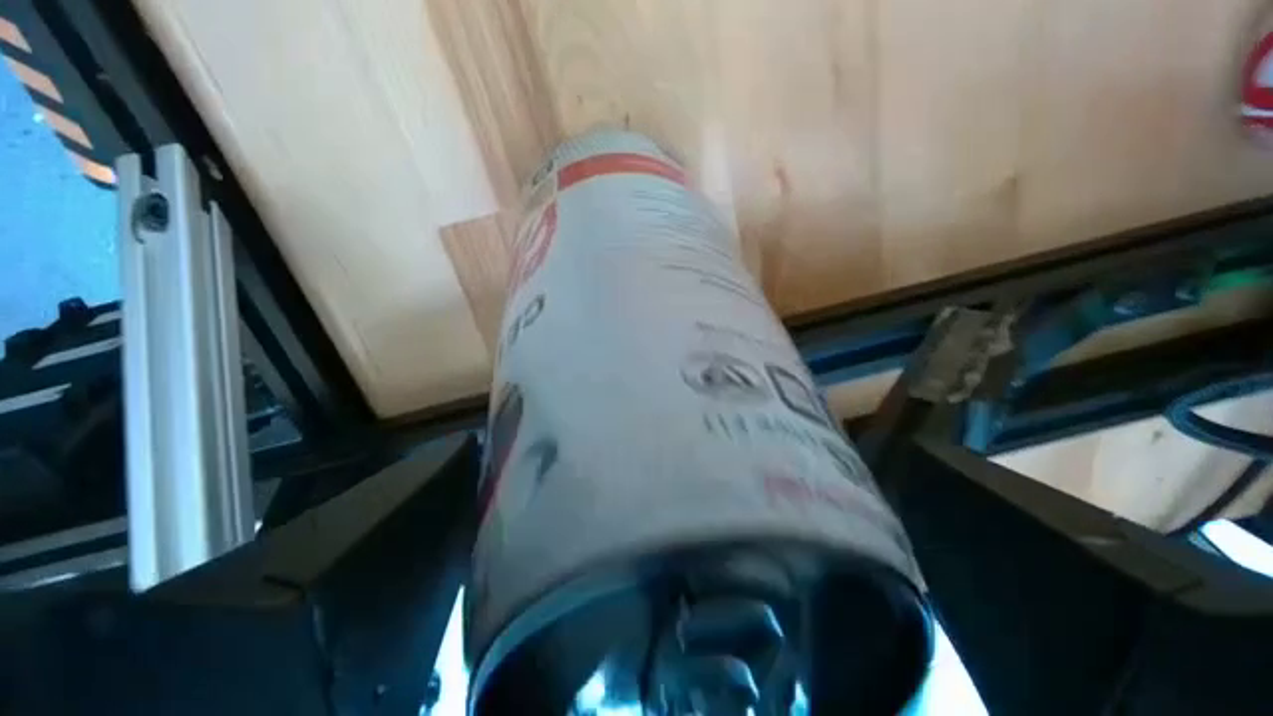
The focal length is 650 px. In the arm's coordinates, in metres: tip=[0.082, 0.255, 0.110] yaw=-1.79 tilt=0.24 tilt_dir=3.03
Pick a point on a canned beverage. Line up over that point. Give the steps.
Canned beverage: pixel (697, 583)
Spot straight below the gripper: (659, 208)
Error right in the image ~ -0.005 m (as if seen from straight overhead; perspective puts the point's pixel right of the landing spot)
Error up in the image ~ 0.022 m (as if seen from straight overhead; perspective puts the point's pixel below the landing spot)
Image right, in the arm's axes = (cos(yaw), sin(yaw)) = (cos(-1.79), sin(-1.79)) = (-0.217, -0.976)
Image up, in the arm's axes = (-sin(yaw), cos(yaw)) = (0.976, -0.217)
Move = error right * image right + error up * image up = -0.005 * (-0.217, -0.976) + 0.022 * (0.976, -0.217) = (0.023, 0.000) m
Goal = tip + move = (0.082, 0.255) + (0.023, 0.000) = (0.105, 0.255) m
Length of the move = sqrt(0.023**2 + 0.000**2) = 0.023 m
Lined up before the move (within 0.02 m)? 0.023 >= 0.02, so no
